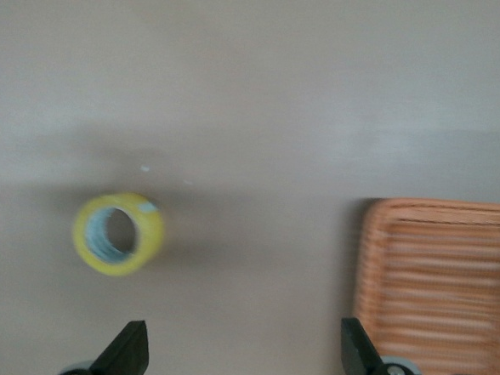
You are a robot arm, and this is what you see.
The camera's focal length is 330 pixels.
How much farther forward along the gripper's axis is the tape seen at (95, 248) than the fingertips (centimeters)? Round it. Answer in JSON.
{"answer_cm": 28}

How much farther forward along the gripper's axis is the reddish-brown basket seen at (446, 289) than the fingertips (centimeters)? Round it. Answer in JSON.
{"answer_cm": 29}

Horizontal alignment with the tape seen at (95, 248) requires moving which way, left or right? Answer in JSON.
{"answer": "left"}

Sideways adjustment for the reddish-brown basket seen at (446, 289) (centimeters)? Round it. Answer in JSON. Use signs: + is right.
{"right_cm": 27}

